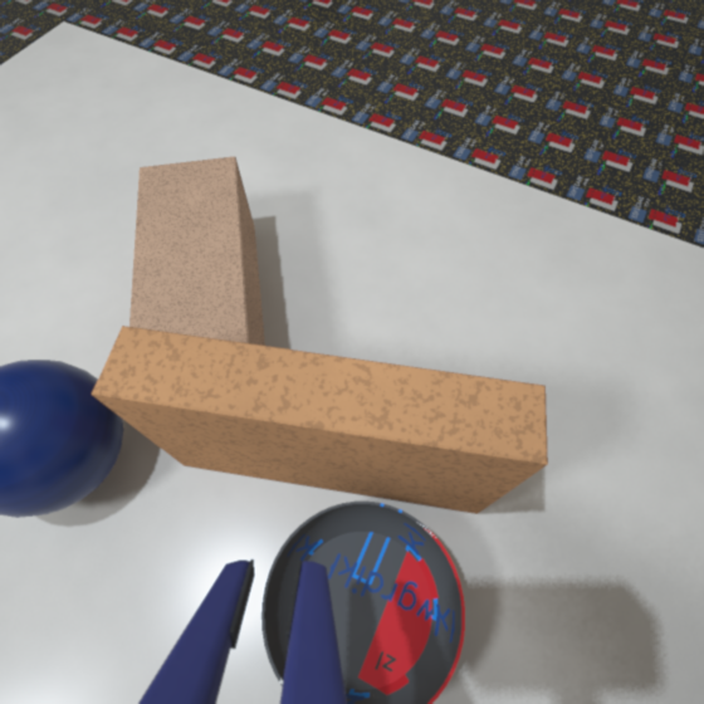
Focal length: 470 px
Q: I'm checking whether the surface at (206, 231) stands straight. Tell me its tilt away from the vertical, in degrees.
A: 90
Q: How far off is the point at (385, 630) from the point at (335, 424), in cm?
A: 11.2
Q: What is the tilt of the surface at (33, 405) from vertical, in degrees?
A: 65
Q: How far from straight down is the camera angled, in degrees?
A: 28
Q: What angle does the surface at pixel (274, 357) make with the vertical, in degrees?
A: 90
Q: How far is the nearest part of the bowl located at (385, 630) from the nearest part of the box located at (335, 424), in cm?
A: 0.7
